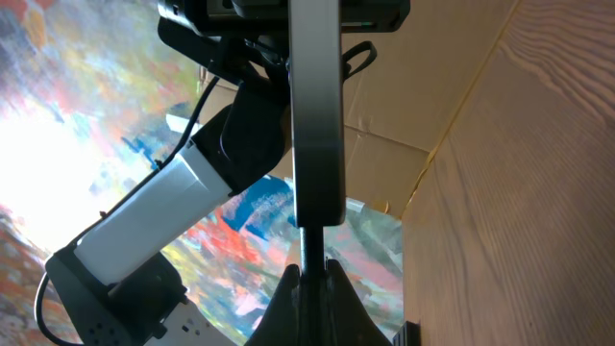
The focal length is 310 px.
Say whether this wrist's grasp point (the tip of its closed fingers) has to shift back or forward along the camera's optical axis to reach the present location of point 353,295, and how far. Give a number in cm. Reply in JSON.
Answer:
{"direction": "back", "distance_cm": 2.5}

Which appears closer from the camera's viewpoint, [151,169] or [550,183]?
[550,183]

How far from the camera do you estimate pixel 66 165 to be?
3.561 feet

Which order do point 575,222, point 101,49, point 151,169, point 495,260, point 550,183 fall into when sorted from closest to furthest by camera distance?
point 575,222
point 550,183
point 495,260
point 101,49
point 151,169

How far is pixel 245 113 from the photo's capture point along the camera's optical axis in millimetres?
233

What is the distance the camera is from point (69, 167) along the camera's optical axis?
3.566 feet

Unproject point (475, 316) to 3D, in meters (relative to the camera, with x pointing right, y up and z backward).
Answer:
(0.203, -0.172, -0.367)

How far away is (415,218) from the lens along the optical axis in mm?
718

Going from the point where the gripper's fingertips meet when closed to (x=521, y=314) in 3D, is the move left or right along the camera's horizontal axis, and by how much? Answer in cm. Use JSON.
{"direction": "right", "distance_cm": 20.8}

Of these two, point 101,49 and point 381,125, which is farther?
point 101,49

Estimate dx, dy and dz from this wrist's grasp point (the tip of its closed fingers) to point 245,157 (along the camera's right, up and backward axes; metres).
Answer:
(-0.046, 0.046, -0.149)

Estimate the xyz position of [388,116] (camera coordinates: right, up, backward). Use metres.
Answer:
(0.191, 0.124, -0.708)

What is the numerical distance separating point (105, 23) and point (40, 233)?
106.5 centimetres

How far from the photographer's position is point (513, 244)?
1.117 feet

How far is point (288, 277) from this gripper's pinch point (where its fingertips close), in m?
0.016

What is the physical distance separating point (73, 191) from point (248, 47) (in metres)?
1.253

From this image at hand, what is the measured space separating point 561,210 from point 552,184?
35mm

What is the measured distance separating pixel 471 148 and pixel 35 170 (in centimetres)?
142.5

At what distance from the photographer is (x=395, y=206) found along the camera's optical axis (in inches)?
32.79

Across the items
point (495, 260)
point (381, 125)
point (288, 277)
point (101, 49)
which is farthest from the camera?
point (101, 49)

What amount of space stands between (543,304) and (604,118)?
174 millimetres

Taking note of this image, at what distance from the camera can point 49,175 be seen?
3.723 feet

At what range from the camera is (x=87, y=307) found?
288 millimetres

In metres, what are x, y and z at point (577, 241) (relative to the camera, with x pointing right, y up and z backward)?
(0.231, -0.060, -0.262)

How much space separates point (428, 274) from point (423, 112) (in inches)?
13.48

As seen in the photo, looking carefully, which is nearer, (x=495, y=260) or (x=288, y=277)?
(x=288, y=277)

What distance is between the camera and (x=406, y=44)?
623 millimetres
